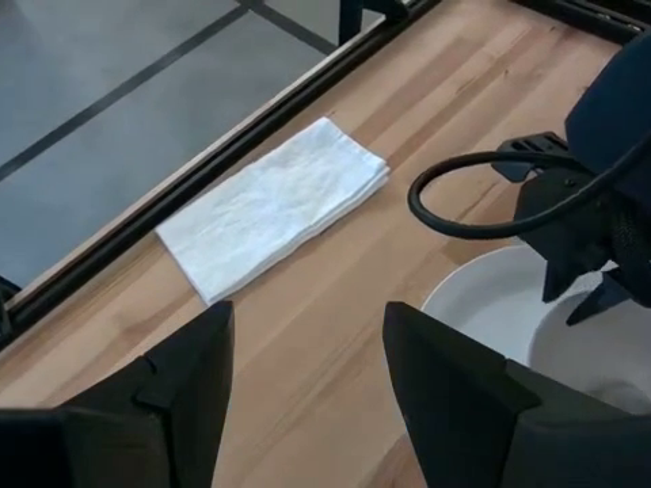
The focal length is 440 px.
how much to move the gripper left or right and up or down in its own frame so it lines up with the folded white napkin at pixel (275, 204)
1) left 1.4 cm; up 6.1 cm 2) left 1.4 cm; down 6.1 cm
2
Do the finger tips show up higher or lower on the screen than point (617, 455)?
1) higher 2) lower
1
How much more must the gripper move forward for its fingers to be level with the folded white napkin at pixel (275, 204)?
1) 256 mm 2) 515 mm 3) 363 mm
3
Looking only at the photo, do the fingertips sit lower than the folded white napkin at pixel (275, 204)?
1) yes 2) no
1
